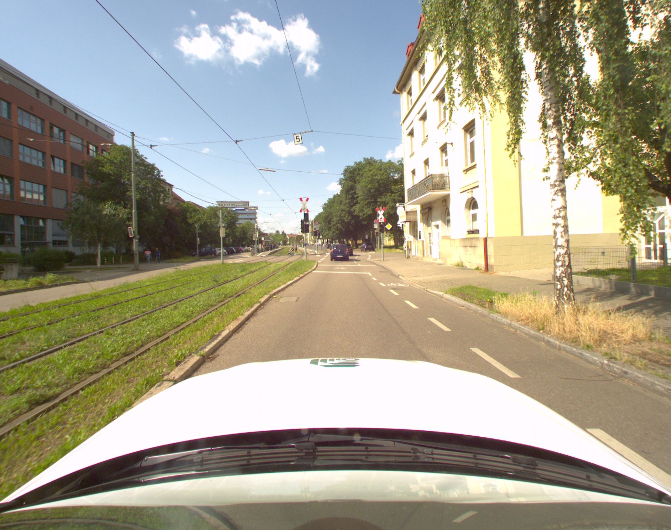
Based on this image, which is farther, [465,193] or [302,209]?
[302,209]

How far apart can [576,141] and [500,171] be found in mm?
9491

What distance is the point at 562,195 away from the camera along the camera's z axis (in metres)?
5.20

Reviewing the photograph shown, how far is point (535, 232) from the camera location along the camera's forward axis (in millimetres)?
13446

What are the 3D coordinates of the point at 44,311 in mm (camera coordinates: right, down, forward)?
(-7124, 1121, 7433)

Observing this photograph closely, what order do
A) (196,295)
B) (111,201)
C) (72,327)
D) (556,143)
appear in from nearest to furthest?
(556,143)
(72,327)
(196,295)
(111,201)

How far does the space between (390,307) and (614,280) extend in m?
6.02

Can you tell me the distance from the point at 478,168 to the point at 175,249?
48.5m

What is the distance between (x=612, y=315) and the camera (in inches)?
199

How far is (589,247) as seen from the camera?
44.4 ft

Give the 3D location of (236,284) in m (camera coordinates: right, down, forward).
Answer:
(-3.67, 0.71, 11.29)

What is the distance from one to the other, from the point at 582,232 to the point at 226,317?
49.9ft

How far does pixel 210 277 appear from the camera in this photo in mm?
14170

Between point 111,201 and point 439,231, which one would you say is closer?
point 439,231

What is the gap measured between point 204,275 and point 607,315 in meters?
15.7

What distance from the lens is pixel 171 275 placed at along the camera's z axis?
632 inches

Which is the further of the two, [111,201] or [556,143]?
[111,201]

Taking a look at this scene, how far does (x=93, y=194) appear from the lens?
31078 mm

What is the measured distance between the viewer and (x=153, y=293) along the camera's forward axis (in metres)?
9.82

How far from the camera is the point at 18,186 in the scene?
34049mm

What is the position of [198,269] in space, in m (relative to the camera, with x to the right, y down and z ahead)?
(-8.86, 0.24, 19.60)

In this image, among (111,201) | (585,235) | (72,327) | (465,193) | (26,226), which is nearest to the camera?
(72,327)

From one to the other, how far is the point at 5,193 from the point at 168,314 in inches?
1712
